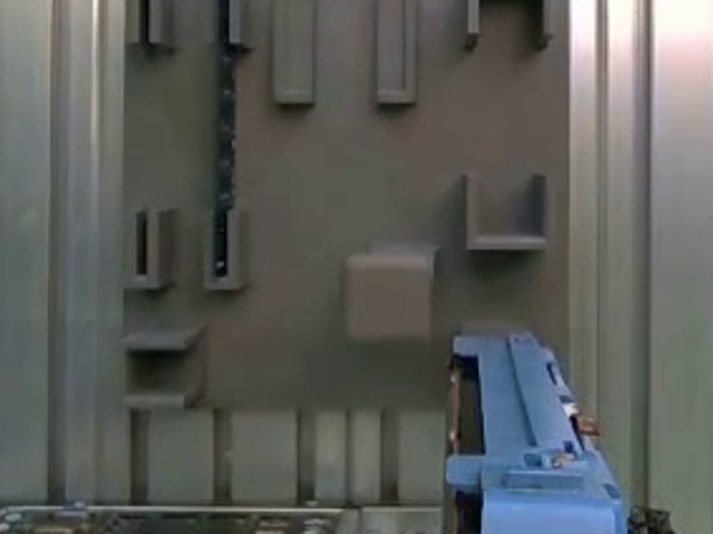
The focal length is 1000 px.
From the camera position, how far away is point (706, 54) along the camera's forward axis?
1.484 ft

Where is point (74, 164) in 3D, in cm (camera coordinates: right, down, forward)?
(-13.3, -4.9, 48.6)

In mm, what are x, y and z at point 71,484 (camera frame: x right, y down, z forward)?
(-133, 102, 500)

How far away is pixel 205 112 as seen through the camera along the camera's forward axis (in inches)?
18.44

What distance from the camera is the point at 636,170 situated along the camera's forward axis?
18.16 inches

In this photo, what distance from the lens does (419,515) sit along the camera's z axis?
473 millimetres

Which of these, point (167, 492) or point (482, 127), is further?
point (167, 492)

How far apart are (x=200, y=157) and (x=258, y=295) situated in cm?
7.0

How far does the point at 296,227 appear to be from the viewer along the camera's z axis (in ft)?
1.543

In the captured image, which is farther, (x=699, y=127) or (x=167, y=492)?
(x=167, y=492)

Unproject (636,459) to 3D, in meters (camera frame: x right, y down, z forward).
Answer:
(0.133, 0.091, 0.474)

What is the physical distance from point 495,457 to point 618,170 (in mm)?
335

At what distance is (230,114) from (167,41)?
4.3 centimetres

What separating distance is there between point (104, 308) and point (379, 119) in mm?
158

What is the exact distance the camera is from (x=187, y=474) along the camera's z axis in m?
0.494

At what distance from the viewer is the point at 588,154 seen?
463 millimetres

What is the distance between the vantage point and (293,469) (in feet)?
1.605

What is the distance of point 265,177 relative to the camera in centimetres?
46.9

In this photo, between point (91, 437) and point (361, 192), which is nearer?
point (361, 192)

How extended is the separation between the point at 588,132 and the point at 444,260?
91 mm

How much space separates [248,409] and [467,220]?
138 mm
